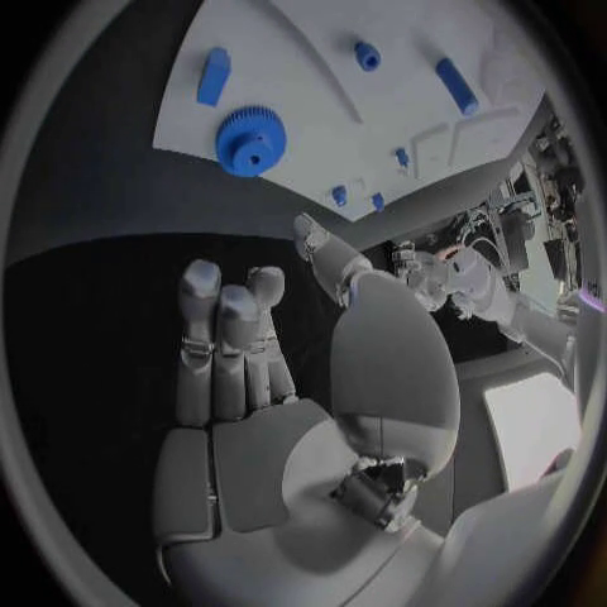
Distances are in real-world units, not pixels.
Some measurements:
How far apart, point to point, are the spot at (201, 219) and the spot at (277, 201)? They're about 11.7 cm apart.
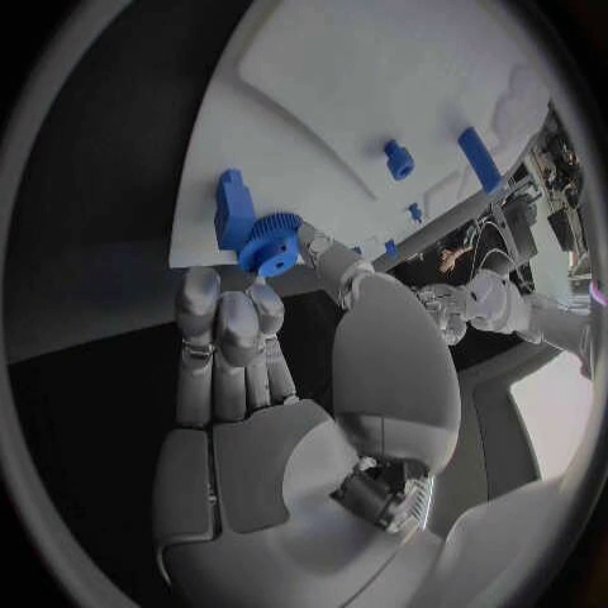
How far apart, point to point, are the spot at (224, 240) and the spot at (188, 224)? They're about 3.8 cm apart.
